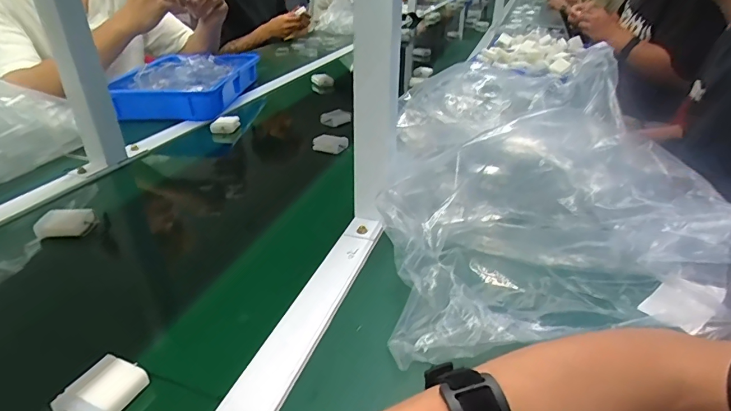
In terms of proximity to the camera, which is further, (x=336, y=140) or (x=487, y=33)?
(x=487, y=33)

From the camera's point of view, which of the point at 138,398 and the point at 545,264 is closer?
the point at 138,398

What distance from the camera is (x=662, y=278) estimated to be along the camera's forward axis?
0.394m

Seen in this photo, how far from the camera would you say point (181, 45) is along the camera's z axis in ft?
3.826

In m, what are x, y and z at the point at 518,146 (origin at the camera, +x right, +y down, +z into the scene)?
(0.184, -0.070, 0.516)

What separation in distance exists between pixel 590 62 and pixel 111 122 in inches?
29.22

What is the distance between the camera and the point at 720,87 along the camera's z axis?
2.491ft

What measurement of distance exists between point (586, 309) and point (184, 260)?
1.263 metres

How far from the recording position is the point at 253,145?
1.805 m

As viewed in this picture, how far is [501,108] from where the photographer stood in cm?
62.5

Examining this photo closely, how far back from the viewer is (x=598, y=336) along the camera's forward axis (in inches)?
11.59

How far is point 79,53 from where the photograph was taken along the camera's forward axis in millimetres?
581

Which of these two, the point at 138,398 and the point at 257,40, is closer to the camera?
the point at 138,398

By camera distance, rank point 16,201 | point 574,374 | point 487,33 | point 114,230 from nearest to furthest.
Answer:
1. point 574,374
2. point 16,201
3. point 114,230
4. point 487,33

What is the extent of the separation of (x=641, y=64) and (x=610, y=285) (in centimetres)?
119.3

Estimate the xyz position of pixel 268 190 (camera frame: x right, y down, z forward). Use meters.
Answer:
(-0.416, -0.066, 1.840)

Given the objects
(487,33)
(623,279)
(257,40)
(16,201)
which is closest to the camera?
(623,279)

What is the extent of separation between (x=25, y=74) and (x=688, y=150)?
4.181 ft

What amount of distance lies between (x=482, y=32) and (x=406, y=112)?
174.8 cm

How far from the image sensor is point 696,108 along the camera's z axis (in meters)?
0.798

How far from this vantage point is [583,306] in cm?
39.9

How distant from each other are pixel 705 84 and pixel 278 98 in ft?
4.983

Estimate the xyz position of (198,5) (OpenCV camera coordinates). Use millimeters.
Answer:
(-351, -420, 902)
